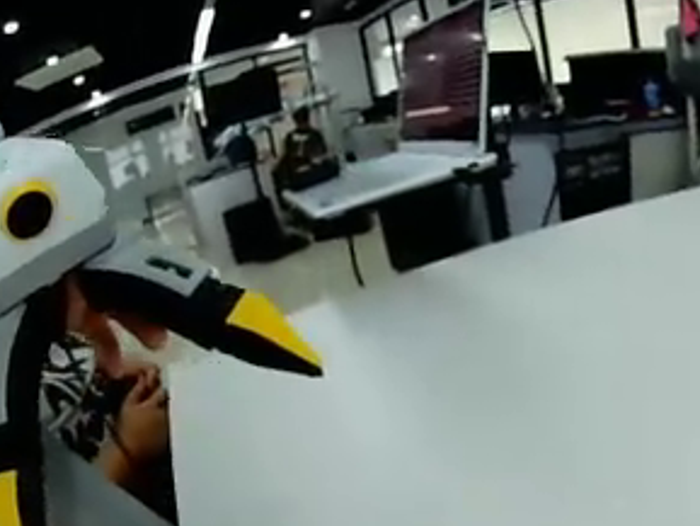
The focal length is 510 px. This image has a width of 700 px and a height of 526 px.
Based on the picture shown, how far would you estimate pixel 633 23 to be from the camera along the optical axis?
2929 millimetres

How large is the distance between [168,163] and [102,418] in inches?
196.24

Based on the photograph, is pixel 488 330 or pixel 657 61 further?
pixel 657 61

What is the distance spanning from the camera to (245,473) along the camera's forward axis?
345 mm

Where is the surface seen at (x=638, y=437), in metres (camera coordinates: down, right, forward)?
(0.107, 0.180, 0.272)

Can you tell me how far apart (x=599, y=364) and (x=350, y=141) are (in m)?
4.674

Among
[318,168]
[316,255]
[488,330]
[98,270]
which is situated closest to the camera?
[98,270]

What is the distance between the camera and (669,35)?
6.683 ft

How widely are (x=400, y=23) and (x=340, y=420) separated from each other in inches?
215.98

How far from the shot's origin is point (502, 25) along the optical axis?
154.85 inches

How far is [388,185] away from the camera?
681 millimetres

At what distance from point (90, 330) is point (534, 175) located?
81.95 inches

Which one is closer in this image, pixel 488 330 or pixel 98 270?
pixel 98 270

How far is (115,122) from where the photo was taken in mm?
5202

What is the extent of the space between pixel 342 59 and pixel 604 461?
18.972 ft

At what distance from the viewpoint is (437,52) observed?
0.783m

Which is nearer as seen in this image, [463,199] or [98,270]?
[98,270]

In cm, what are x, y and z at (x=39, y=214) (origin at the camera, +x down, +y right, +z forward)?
(-2.7, -13.8, 19.8)

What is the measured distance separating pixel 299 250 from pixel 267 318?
3635mm

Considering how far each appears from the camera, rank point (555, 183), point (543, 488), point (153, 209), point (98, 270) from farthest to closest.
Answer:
point (153, 209) > point (555, 183) > point (543, 488) > point (98, 270)

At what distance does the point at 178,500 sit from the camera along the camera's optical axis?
333mm

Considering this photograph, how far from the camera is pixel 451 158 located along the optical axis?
2.453 feet

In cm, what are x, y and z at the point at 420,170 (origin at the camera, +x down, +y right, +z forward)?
(-13.2, 9.6, 71.9)
